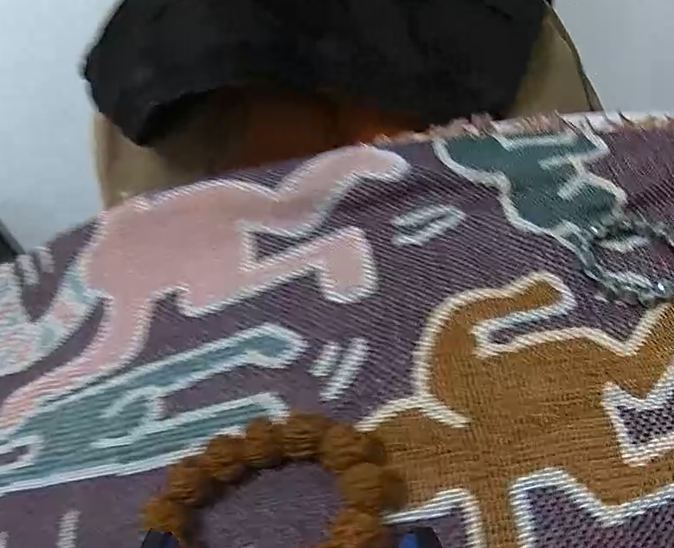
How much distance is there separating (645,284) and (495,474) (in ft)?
0.403

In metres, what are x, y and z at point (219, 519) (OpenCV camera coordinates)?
(-0.045, 0.093, 0.185)

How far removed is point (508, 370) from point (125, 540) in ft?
0.570

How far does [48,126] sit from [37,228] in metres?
0.416

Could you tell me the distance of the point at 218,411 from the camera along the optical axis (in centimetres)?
22.8

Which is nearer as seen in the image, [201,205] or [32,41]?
[201,205]

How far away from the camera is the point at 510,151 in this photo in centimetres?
30.4

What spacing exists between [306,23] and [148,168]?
21.2 cm

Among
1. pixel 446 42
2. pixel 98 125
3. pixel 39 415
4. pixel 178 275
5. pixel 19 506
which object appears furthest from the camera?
pixel 98 125

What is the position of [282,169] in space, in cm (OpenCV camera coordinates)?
(-3.2, -6.5, 32.4)

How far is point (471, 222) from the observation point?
0.276 meters

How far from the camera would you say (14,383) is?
28.5 centimetres

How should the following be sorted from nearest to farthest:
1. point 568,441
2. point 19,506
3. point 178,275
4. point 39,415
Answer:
point 568,441 → point 19,506 → point 39,415 → point 178,275

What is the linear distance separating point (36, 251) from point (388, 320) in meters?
0.263

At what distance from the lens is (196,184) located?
32.9cm

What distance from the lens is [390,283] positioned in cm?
26.3

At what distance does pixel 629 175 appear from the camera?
0.275m

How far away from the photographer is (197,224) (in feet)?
1.057

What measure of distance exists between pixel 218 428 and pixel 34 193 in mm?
1733

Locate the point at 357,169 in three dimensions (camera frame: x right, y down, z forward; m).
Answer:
(0.013, -0.063, 0.316)

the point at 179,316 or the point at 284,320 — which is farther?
the point at 179,316

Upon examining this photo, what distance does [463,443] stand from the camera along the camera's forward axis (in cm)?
18.8
